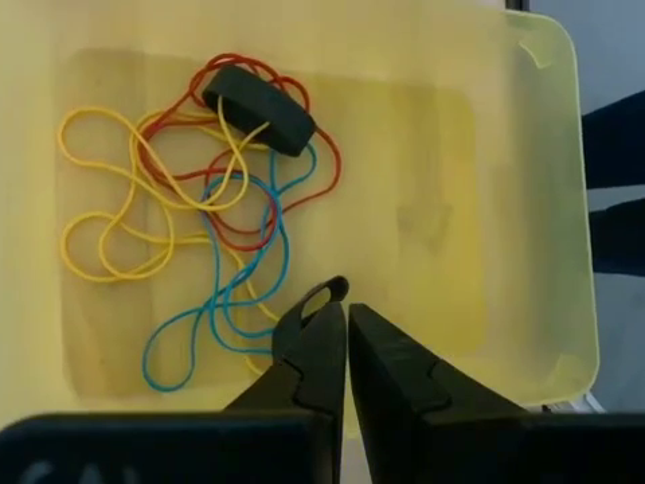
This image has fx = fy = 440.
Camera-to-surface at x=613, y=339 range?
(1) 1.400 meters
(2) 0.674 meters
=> 1
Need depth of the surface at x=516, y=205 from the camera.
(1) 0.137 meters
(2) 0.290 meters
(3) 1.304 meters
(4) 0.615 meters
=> 2
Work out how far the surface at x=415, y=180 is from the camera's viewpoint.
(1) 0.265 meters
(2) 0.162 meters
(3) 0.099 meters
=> 1
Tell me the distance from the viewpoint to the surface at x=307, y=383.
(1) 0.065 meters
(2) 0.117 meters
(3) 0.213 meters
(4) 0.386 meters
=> 1
